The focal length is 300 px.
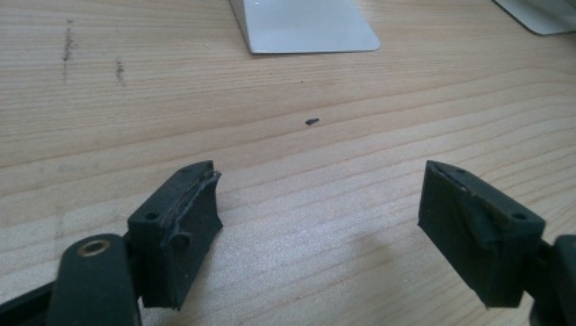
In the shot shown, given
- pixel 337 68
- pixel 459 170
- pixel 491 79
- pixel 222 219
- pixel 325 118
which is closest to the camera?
pixel 459 170

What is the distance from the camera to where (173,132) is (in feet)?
0.40

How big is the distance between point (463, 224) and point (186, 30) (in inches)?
6.09

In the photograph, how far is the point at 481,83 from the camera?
18.2 centimetres

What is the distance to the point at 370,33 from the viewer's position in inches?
7.34

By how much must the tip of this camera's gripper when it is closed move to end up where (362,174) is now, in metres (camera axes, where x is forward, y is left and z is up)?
(0.016, -0.023, 0.002)

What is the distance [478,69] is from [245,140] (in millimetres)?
164

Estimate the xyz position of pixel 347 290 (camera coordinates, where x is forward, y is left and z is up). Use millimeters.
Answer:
(102, -20, -44)

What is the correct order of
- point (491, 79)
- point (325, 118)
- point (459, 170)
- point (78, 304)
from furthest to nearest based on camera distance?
point (491, 79)
point (325, 118)
point (459, 170)
point (78, 304)

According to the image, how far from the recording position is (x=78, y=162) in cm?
10.8

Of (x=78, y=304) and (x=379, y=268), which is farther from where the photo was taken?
(x=379, y=268)

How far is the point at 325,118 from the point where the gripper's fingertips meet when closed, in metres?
0.04

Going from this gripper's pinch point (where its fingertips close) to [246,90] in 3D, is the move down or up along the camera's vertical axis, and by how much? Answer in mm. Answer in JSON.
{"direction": "up", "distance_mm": 43}

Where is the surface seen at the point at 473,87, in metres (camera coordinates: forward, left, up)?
(0.179, -0.113, 0.046)

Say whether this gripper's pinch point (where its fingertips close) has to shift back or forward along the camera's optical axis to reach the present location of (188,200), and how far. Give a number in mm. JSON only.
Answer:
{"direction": "back", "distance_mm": 40}

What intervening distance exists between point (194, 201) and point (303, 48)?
12.1 centimetres

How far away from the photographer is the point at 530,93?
0.615ft

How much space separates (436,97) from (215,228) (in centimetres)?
14.1

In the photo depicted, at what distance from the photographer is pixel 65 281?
0.169 feet

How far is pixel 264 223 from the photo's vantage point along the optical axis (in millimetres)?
109

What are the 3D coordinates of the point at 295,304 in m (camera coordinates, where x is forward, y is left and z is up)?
(0.097, -0.002, -0.047)

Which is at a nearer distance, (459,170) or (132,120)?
(459,170)

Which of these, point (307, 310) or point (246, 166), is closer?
point (307, 310)

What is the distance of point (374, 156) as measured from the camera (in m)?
0.14

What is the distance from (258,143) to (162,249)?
7.2 cm

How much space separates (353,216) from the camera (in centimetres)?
11.8
